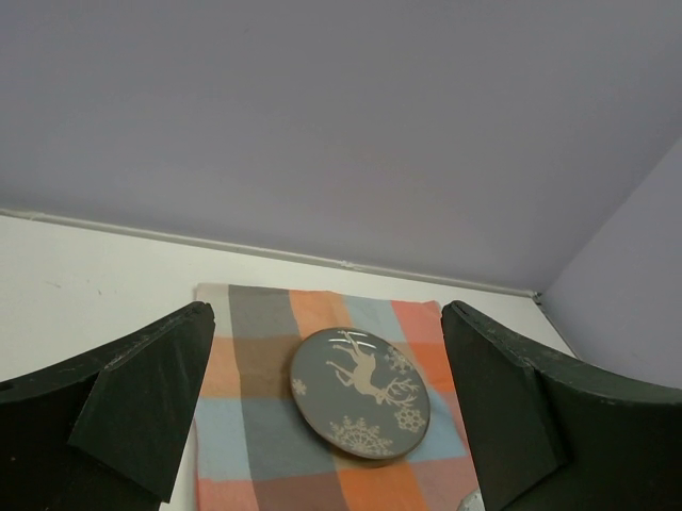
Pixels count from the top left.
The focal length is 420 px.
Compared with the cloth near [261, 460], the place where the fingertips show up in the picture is higher.
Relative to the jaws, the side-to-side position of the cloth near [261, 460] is 8.8 centimetres left.
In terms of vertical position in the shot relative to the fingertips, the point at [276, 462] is further down.
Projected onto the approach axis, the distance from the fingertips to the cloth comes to 4.1 centimetres.
